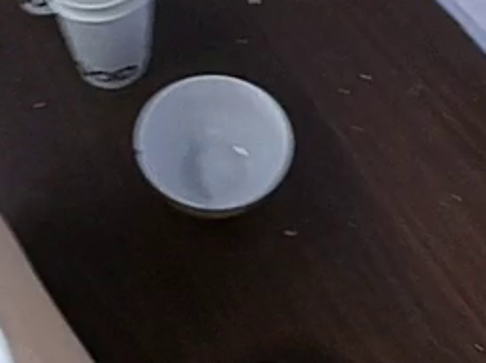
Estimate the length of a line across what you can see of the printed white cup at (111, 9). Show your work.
True size ≈ 8.0 cm
Edges: (53, 9), (153, 9)
Size in the image = 153 − 53 = 100 px
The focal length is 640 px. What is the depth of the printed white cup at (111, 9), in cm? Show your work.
Depth = focal length × true size / size in the image = 640 × 8.0 / 100 = 51.2 cm
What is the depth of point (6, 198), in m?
0.516
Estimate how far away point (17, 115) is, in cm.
55.4
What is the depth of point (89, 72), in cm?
55.3
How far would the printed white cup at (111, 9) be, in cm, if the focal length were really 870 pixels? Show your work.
Depth = focal length × true size / size in the image = 870 × 8.0 / 100 = 69.6 cm
